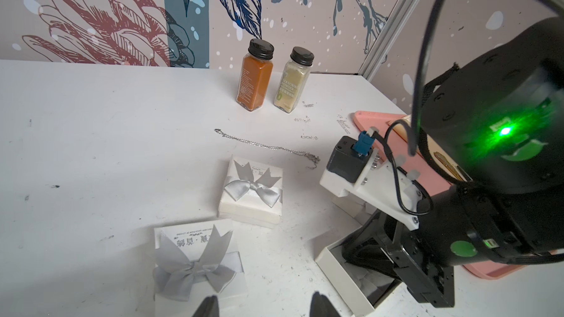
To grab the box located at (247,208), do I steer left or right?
Hmm, left.
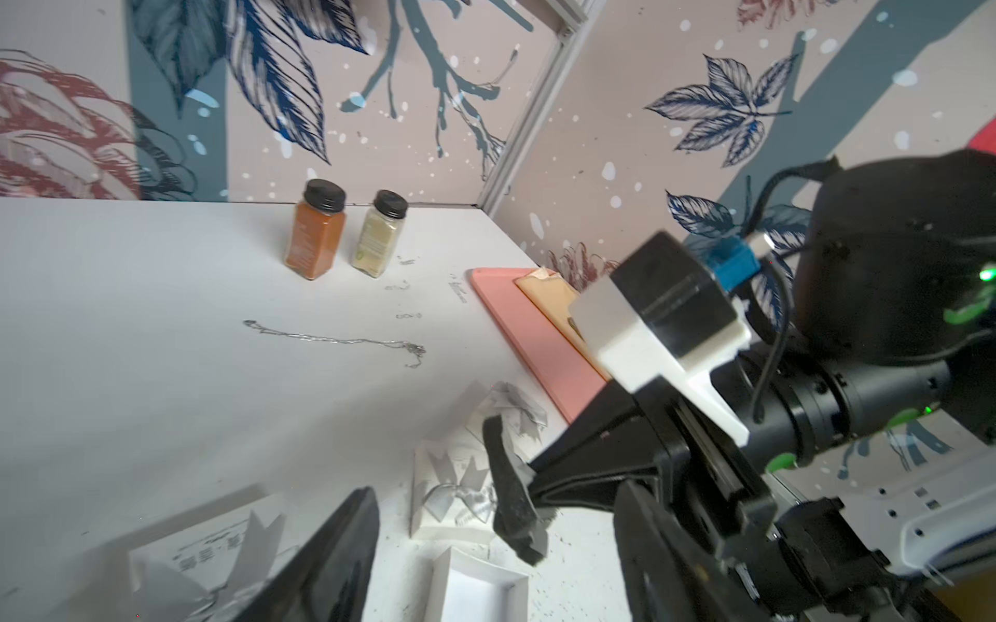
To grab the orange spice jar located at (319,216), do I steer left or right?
Hmm, left.
